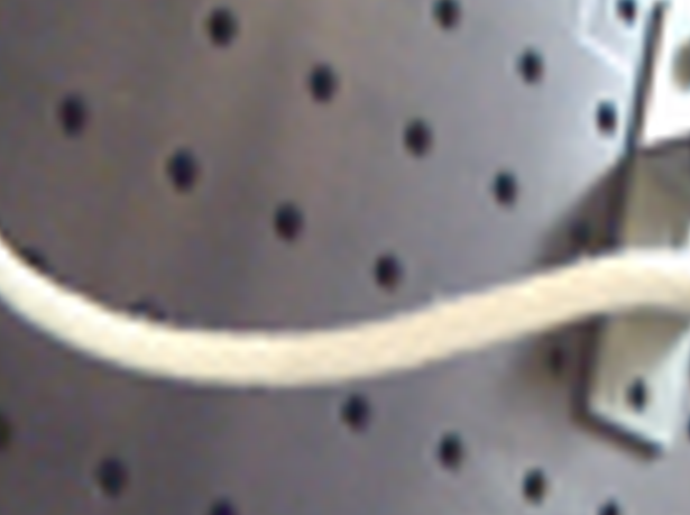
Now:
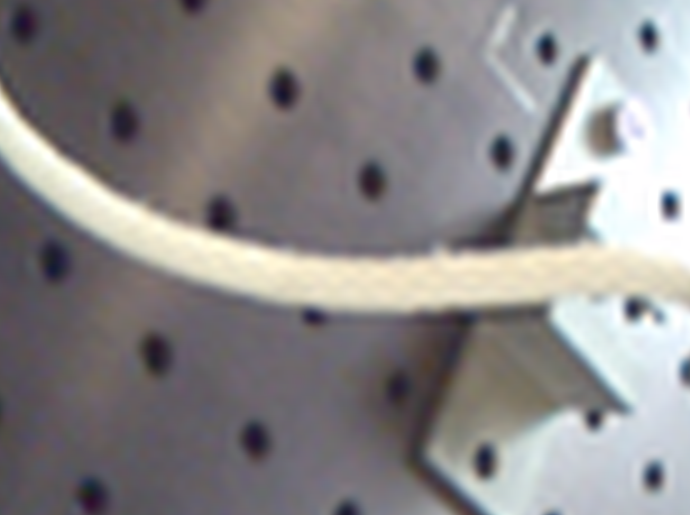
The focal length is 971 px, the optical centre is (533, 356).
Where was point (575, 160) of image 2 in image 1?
[668, 102]
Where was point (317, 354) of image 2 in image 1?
[486, 357]
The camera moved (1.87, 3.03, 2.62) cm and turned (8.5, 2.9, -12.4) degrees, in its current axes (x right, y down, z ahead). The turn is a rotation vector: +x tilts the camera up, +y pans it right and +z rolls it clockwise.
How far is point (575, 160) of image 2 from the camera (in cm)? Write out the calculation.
In image 1: (668, 102)
Lens distortion: too large to triangulate
Estimated depth ≈ 23.3 cm
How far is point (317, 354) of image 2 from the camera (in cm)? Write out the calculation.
In image 1: (486, 357)
Lens distortion: small
With the camera's turn undone = (486, 357) rotated by (-8.5, -2.9, 12.4) degrees = (421, 486)
Parallax in y = 486 - 354 = 132 px
Pixels from centre = 486 - 356 = 130 px
Depth = (focal length * move down - pixels from centre * move ahead) / parallax = (971 * 3.03 - 130 * 2.62) / 132 = (2942.13 - 340.6) / 132 = 2601.53 / 132 = 19.7 cm
